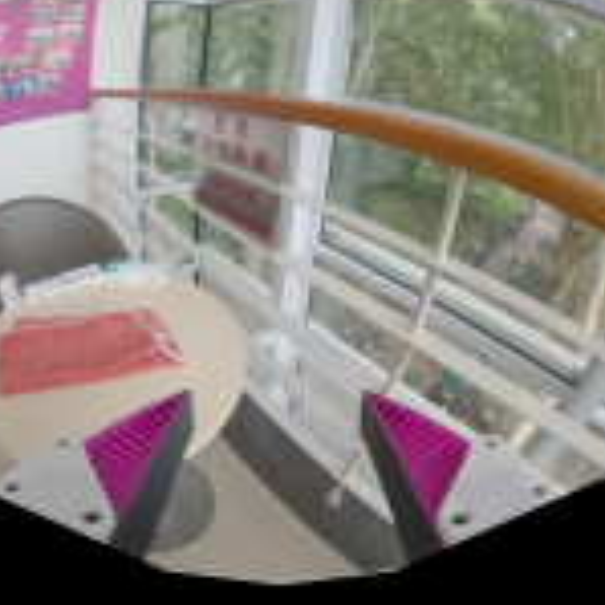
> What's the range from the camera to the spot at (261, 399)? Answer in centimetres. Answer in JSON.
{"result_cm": 120.8}
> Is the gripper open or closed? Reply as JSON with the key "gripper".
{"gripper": "open"}
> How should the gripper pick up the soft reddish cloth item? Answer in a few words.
Pinch a fold and lift gently
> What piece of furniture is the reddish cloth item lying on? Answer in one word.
Table
